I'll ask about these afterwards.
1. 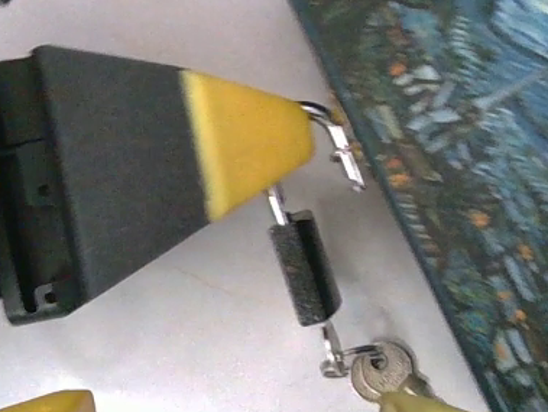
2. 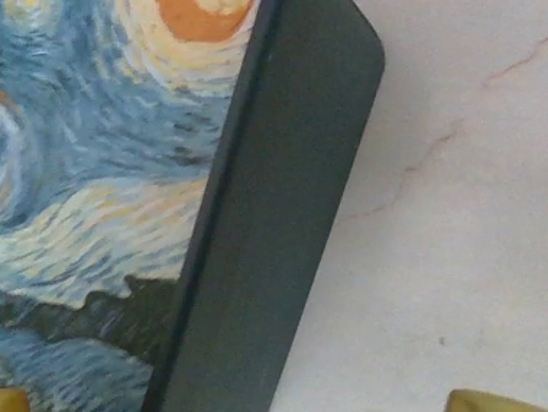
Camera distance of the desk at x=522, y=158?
approximately 139 millimeters
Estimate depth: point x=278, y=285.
approximately 128 millimeters
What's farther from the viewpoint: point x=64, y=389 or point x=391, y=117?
point x=391, y=117
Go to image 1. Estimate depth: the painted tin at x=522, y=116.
approximately 114 millimeters
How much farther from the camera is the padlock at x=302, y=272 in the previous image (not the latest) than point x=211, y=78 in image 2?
69 millimeters
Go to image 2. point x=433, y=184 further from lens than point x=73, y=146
yes
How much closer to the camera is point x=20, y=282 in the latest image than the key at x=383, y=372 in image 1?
81 millimeters
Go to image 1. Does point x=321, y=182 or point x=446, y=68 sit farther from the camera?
point x=321, y=182
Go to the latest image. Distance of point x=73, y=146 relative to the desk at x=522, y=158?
approximately 103 millimeters
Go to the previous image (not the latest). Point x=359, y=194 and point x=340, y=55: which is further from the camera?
point x=359, y=194
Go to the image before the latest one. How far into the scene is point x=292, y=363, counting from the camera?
approximately 189 millimeters
